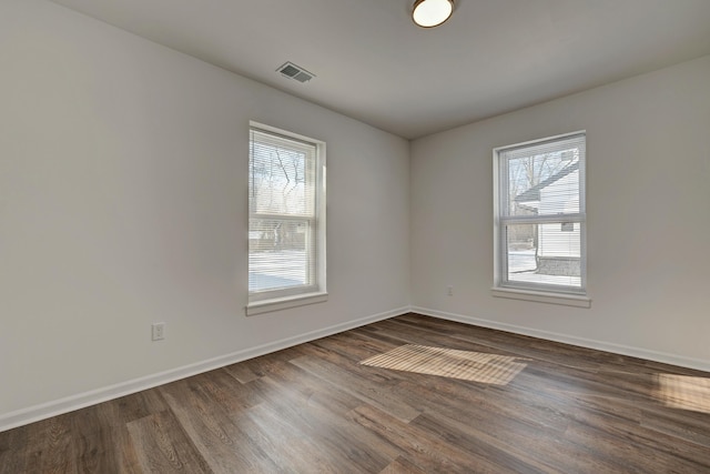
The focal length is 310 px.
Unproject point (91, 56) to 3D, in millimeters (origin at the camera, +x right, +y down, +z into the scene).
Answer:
(-1762, -1209, 2094)

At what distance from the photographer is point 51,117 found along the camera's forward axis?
6.41ft

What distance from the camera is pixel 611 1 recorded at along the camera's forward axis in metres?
1.95

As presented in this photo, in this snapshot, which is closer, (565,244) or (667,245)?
(667,245)

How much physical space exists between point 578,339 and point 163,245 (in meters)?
3.90

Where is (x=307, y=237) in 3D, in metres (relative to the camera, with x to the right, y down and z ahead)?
(-0.52, 0.00, 3.47)

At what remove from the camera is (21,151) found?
6.09 ft

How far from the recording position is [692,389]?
87.5 inches

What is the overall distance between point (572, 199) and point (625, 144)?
0.63 m

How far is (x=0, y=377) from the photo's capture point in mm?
1786

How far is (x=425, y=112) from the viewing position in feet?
11.9

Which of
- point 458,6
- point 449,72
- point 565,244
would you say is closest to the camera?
point 458,6

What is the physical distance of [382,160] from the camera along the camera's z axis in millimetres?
4219

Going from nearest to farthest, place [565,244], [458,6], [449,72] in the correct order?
[458,6]
[449,72]
[565,244]

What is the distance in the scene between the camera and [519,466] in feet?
4.84

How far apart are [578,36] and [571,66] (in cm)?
45

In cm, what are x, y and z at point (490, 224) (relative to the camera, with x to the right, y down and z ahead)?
(165, -15, 379)

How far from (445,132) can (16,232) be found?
167 inches

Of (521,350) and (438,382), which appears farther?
(521,350)

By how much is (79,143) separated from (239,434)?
2.08m

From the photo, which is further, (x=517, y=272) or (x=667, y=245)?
(x=517, y=272)

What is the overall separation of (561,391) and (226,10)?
135 inches

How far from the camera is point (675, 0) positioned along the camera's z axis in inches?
76.2
